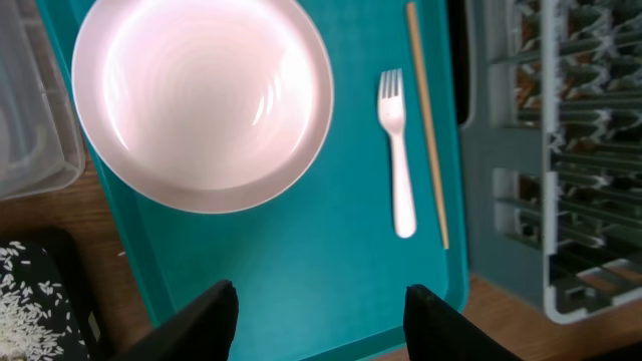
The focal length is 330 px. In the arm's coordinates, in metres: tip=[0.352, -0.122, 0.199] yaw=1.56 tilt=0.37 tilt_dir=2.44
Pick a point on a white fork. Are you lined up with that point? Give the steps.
White fork: pixel (391, 106)
Where the gripper would land: (266, 183)
Gap right in the picture ≈ 0.111 m
Gap up in the picture ≈ 0.066 m
Picture right, in the arm's axes = (cos(yaw), sin(yaw)) = (cos(1.56), sin(1.56)) = (0.011, 1.000)
Picture up, in the arm's axes = (-sin(yaw), cos(yaw)) = (-1.000, 0.011)
Move = gap right × picture right + gap up × picture up = 0.111 × (0.011, 1.000) + 0.066 × (-1.000, 0.011) = (-0.065, 0.112) m
Target = tip + move = (0.352, -0.122) + (-0.065, 0.112) = (0.287, -0.010) m
Length of the move = √((-0.065)² + 0.112²) = 0.129 m
Lined up (within 0.02 m)? 0.129 ≥ 0.02, so no
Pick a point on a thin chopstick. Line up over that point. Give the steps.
Thin chopstick: pixel (428, 123)
Where the gripper would land: (266, 183)
Gap right in the picture ≈ 0.152 m
Gap up in the picture ≈ 0.052 m
Picture right, in the arm's axes = (cos(yaw), sin(yaw)) = (cos(1.56), sin(1.56)) = (0.011, 1.000)
Picture up, in the arm's axes = (-sin(yaw), cos(yaw)) = (-1.000, 0.011)
Move = gap right × picture right + gap up × picture up = 0.152 × (0.011, 1.000) + 0.052 × (-1.000, 0.011) = (-0.050, 0.153) m
Target = tip + move = (0.352, -0.122) + (-0.050, 0.153) = (0.302, 0.031) m
Length of the move = √((-0.050)² + 0.153²) = 0.161 m
Lined up before the move (within 0.02 m)? 0.161 ≥ 0.02, so no
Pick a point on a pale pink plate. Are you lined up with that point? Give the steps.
Pale pink plate: pixel (204, 91)
Where the gripper would land: (266, 183)
Gap right in the picture ≈ -0.048 m
Gap up in the picture ≈ 0.074 m
Picture right, in the arm's axes = (cos(yaw), sin(yaw)) = (cos(1.56), sin(1.56)) = (0.011, 1.000)
Picture up, in the arm's axes = (-sin(yaw), cos(yaw)) = (-1.000, 0.011)
Move = gap right × picture right + gap up × picture up = -0.048 × (0.011, 1.000) + 0.074 × (-1.000, 0.011) = (-0.075, -0.047) m
Target = tip + move = (0.352, -0.122) + (-0.075, -0.047) = (0.277, -0.169) m
Length of the move = √((-0.075)² + (-0.047)²) = 0.089 m
Lined up (within 0.02 m)? 0.089 ≥ 0.02, so no
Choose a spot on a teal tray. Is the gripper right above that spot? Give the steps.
Teal tray: pixel (315, 260)
Where the gripper would land: (266, 183)
Gap right in the picture ≈ 0.046 m
Gap up in the picture ≈ -0.079 m
Picture right, in the arm's axes = (cos(yaw), sin(yaw)) = (cos(1.56), sin(1.56)) = (0.011, 1.000)
Picture up, in the arm's axes = (-sin(yaw), cos(yaw)) = (-1.000, 0.011)
Move = gap right × picture right + gap up × picture up = 0.046 × (0.011, 1.000) + (-0.079) × (-1.000, 0.011) = (0.080, 0.045) m
Target = tip + move = (0.352, -0.122) + (0.080, 0.045) = (0.432, -0.077) m
Length of the move = √(0.080² + 0.045²) = 0.092 m
Lined up (within 0.02 m)? 0.092 ≥ 0.02, so no
